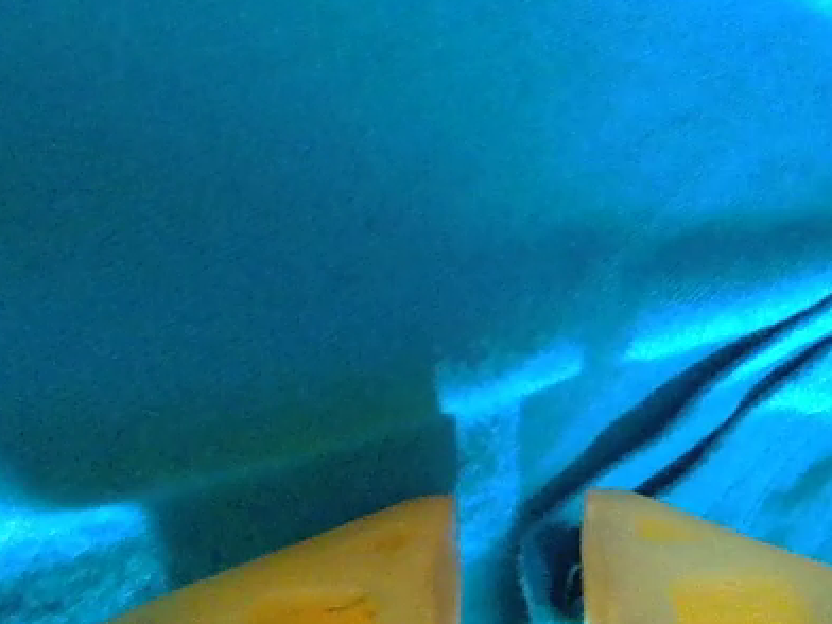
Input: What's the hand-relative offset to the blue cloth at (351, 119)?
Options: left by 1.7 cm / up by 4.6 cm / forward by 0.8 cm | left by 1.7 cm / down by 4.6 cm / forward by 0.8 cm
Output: left by 1.7 cm / up by 4.6 cm / forward by 0.8 cm
